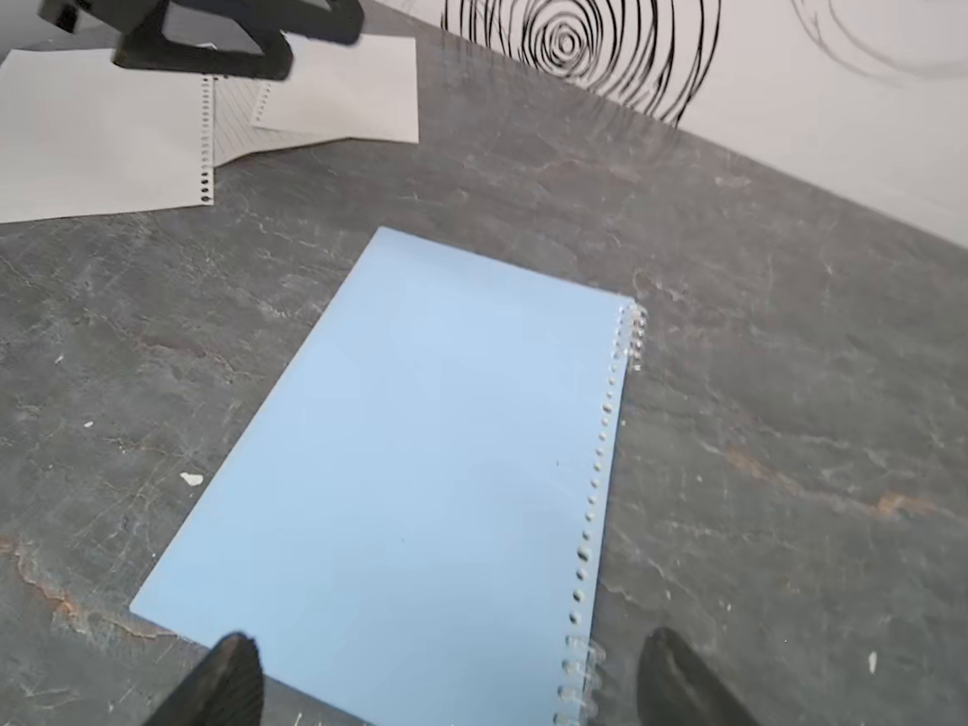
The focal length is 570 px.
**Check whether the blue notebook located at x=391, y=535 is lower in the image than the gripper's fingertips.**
No

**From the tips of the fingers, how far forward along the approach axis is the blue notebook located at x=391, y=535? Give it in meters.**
Around 0.137 m

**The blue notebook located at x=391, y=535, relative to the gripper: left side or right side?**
Left

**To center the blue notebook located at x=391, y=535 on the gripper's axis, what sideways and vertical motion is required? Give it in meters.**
Left by 0.029 m / down by 0.110 m

